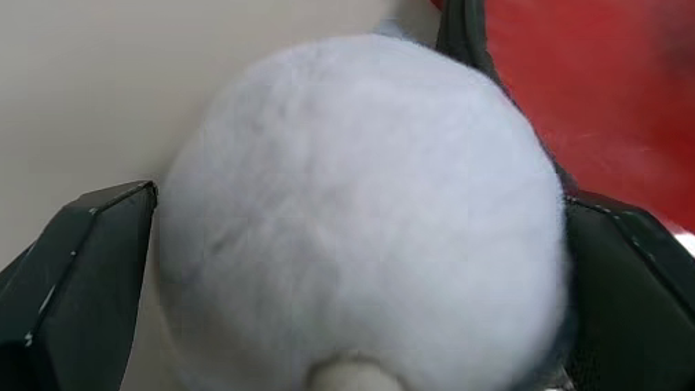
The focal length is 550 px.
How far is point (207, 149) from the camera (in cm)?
8.7
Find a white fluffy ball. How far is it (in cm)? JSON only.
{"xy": [362, 219], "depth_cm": 7.1}
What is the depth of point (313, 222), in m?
0.071
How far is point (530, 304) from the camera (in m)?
0.074
